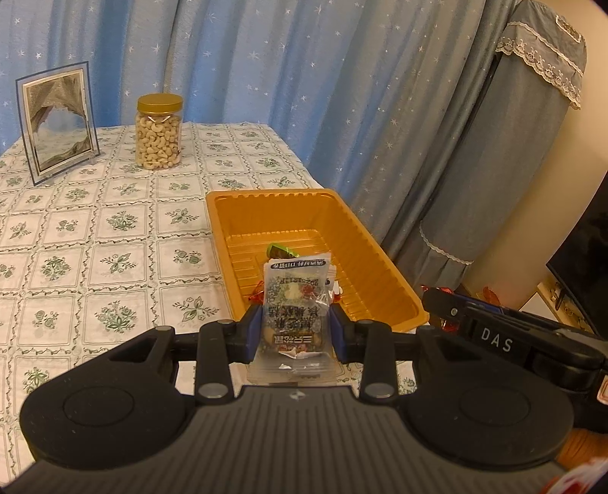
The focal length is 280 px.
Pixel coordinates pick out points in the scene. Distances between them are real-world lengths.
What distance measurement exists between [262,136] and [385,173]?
30.16 inches

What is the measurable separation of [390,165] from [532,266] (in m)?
0.941

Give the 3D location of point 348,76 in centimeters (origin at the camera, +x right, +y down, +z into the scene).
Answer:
(17.9, -56.5, 85.5)

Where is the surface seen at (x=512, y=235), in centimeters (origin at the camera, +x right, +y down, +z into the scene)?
(115.9, -2.8, 119.9)

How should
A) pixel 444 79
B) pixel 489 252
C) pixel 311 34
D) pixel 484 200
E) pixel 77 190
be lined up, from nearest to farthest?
pixel 77 190, pixel 311 34, pixel 444 79, pixel 484 200, pixel 489 252

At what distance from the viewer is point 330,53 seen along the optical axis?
31.80 inches

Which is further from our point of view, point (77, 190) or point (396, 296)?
point (77, 190)

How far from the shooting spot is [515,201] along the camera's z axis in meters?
1.013

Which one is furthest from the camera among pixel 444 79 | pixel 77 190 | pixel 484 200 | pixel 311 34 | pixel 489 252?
pixel 489 252

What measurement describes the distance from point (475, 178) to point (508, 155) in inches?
7.36

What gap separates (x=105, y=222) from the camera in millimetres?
373

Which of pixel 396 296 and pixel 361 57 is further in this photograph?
pixel 361 57

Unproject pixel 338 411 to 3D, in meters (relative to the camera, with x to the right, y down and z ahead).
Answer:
(0.009, 0.037, 0.054)

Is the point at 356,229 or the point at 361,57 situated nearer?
the point at 356,229

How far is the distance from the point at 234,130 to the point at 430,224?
1.015 meters

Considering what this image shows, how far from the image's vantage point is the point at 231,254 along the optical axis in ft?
1.305

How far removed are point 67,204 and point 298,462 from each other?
52.8 centimetres

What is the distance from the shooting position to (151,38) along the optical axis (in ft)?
1.718

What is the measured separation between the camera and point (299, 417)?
0.052m

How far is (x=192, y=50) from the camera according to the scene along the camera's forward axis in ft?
2.051

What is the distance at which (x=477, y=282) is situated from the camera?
1410 millimetres

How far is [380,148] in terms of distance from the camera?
1.219m

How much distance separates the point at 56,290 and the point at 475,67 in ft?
4.904
